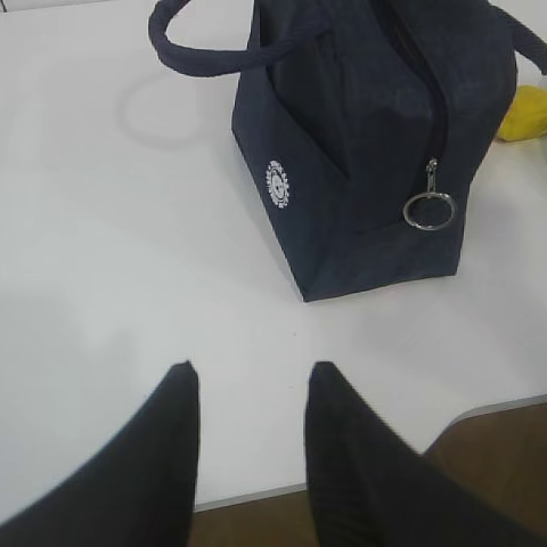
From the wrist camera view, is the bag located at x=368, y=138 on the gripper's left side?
Nope.
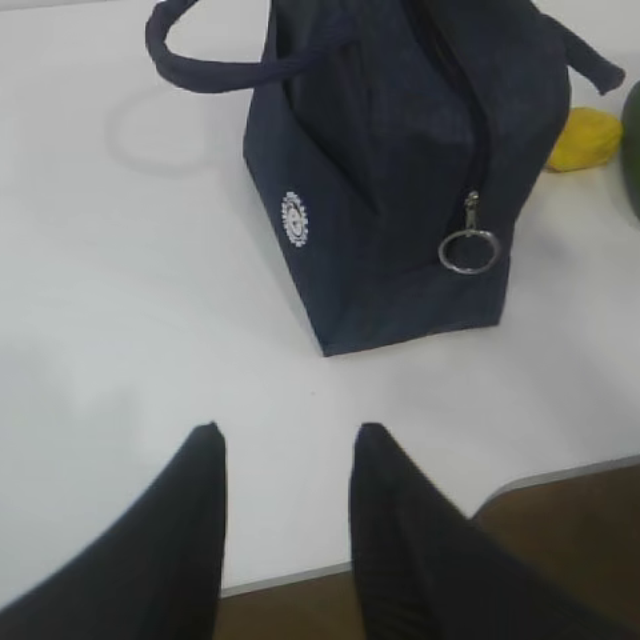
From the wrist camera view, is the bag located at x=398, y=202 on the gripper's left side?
Nope.
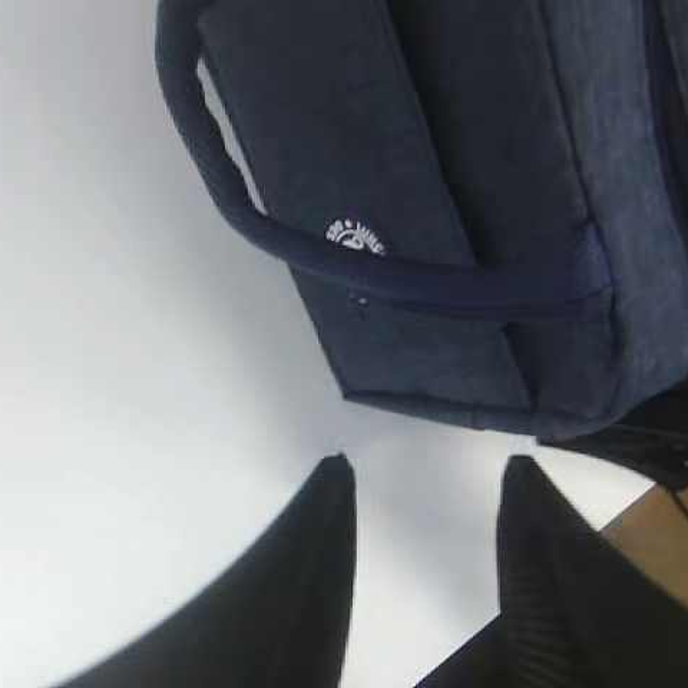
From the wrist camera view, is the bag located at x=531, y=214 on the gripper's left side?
Nope.
